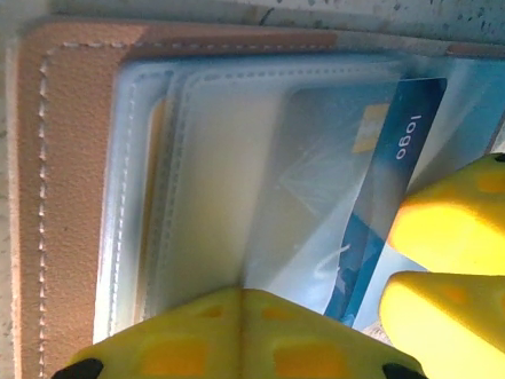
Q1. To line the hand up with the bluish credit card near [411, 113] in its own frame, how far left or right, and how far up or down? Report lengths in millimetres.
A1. Move the gripper 42 mm to the right and 30 mm up.

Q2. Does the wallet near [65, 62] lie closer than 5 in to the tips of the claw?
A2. Yes.

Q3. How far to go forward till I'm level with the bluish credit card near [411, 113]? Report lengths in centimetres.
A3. 3.7 cm forward.

